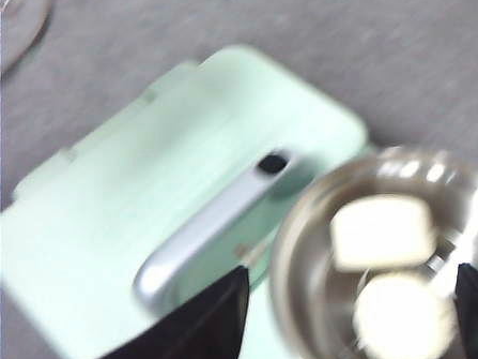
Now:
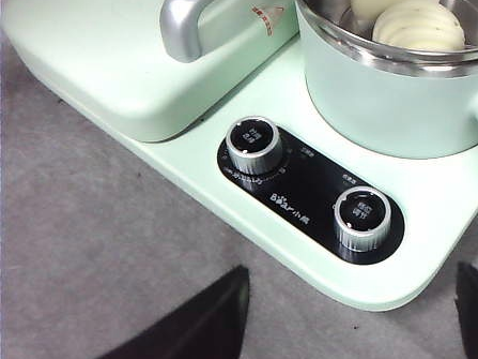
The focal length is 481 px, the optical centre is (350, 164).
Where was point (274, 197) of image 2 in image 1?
out of view
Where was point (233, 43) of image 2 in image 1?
hidden
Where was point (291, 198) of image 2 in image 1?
out of view
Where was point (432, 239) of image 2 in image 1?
out of view
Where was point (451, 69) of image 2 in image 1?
out of view
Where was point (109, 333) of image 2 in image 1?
out of view
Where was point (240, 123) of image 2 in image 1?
out of view
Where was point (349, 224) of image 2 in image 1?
out of view
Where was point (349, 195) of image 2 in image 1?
out of view
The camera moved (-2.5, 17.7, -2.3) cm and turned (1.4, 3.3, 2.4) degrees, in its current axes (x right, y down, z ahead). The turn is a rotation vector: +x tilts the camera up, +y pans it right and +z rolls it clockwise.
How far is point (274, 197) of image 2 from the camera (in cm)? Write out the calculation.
Match in image 1: out of view, so can't triangulate
Depth ≈ 29.7 cm
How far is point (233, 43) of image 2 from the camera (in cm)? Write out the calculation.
Match in image 1: hidden, so can't triangulate
Depth ≈ 32.6 cm
